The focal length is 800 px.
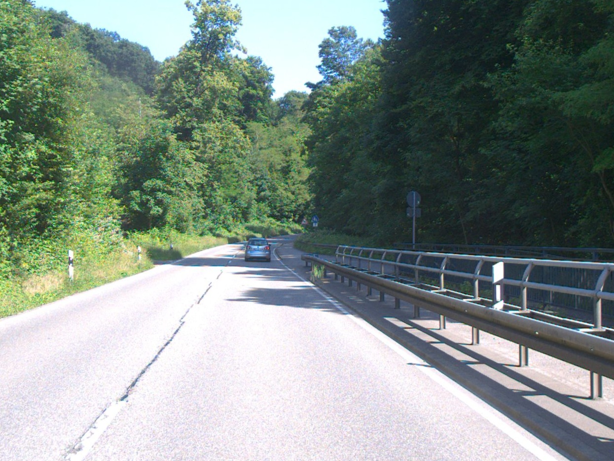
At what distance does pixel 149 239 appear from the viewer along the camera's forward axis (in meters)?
60.2

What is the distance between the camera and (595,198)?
26254 millimetres

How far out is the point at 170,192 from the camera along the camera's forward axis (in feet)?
206

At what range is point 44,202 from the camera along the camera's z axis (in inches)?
992

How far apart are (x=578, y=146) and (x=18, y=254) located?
1717 centimetres

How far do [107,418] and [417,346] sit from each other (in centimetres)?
571

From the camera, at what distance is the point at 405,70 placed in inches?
1596

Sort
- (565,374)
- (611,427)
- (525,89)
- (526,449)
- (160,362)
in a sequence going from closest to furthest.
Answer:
(526,449) < (611,427) < (565,374) < (160,362) < (525,89)

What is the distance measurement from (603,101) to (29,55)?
49.8 feet

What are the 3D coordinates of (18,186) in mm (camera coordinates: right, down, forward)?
(-7863, -1142, 21260)

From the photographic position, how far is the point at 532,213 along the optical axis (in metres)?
29.9

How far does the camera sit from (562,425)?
21.4ft

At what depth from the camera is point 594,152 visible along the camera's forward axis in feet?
87.7

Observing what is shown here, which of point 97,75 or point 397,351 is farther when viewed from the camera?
point 97,75

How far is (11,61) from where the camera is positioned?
62.7 ft

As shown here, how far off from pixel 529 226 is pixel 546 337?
25277 mm

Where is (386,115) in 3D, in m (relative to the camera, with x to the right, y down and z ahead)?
(4.66, -6.44, 47.32)

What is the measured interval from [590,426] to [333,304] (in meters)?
12.9

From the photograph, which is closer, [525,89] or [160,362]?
[160,362]

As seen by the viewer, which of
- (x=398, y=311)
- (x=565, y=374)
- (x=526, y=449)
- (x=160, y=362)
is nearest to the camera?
(x=526, y=449)

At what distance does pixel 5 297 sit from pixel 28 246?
7.72 meters

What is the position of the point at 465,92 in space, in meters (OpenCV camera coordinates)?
(7.35, -6.12, 37.71)

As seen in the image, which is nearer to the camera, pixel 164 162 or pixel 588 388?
pixel 588 388
